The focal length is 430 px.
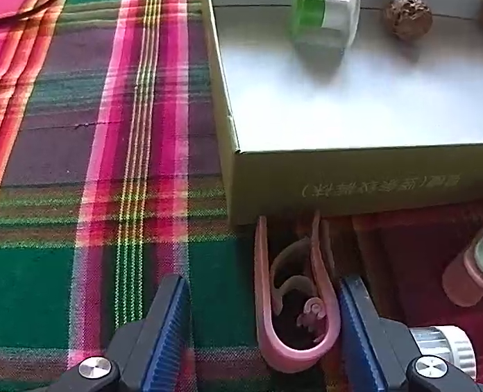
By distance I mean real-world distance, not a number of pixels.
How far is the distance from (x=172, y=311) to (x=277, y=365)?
1.29 inches

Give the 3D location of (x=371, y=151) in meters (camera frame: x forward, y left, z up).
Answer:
(0.120, -0.038, 0.013)

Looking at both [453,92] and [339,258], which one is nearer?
[339,258]

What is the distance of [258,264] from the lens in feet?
0.417

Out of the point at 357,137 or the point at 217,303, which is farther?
the point at 357,137

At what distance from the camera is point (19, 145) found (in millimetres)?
163

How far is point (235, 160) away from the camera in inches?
4.63

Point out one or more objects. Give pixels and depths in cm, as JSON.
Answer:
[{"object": "pink U-shaped clip", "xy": [296, 315], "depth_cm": 12.3}]

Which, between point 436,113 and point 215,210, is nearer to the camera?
point 215,210

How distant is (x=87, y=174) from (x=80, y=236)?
0.027m

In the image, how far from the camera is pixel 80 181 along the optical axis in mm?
154

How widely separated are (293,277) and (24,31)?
203 mm

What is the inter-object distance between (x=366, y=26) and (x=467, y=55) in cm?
6.4

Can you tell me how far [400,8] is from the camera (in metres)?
0.203

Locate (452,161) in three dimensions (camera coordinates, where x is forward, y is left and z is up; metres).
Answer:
(0.129, -0.070, 0.011)

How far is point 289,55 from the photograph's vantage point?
0.201 metres

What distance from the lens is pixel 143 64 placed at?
0.644 ft

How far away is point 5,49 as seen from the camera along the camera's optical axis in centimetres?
20.1
